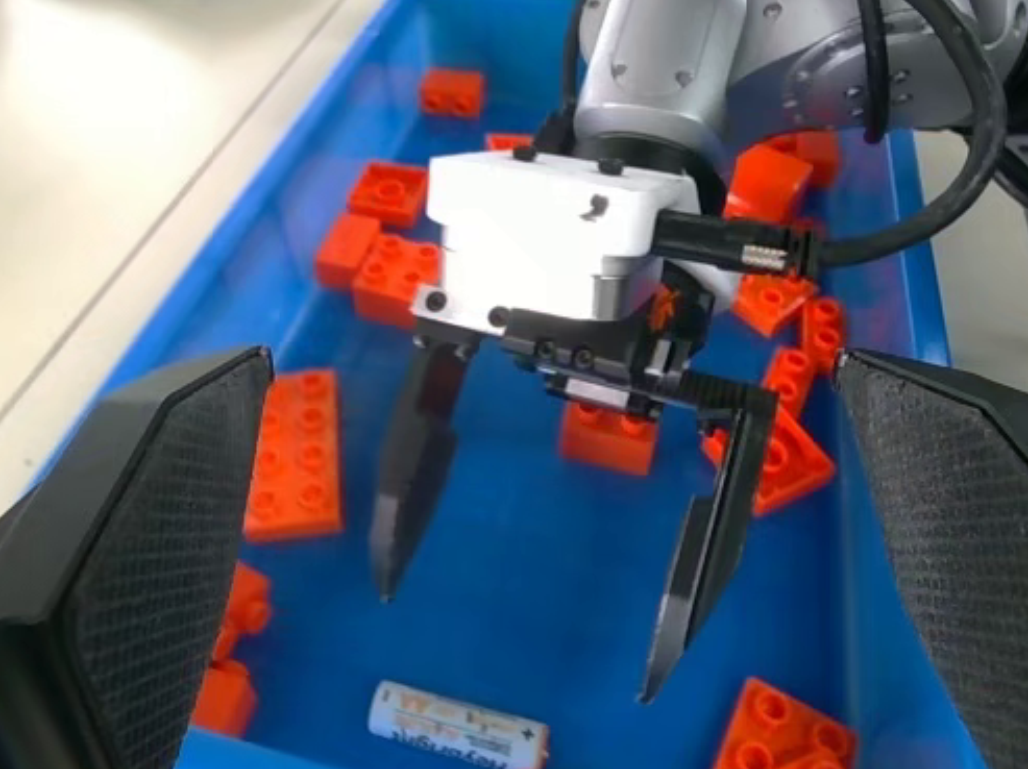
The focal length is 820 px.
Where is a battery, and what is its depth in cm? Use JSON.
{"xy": [457, 726], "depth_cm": 22.0}
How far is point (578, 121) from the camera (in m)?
0.219
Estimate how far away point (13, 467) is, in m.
0.290
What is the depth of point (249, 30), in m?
0.503
